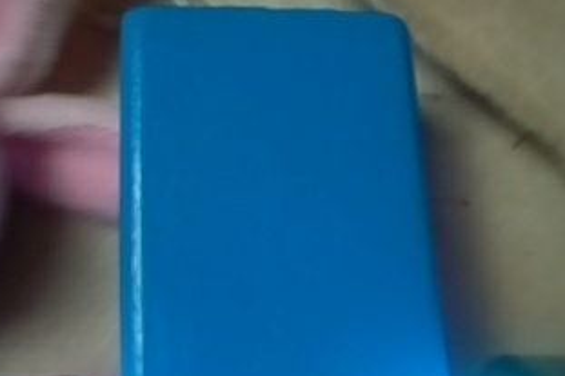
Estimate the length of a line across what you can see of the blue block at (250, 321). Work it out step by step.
Physical size ~ 3.0 cm
Opposite edges: (122, 324), (442, 317)
Size in pixels = sqrt((442 - 122)**2 + (324 - 317)**2) = 320 px
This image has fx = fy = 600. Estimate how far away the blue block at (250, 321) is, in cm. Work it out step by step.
Depth = focal length * physical size / size in pixels = 600 * 3.0 / 320 = 5.6 cm
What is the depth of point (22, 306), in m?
0.083
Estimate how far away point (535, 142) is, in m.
0.078
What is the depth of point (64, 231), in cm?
8.4
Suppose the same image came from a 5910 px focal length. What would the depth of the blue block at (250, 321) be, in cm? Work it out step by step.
Depth = focal length * physical size / size in pixels = 5910 * 3.0 / 320 = 55.4 cm
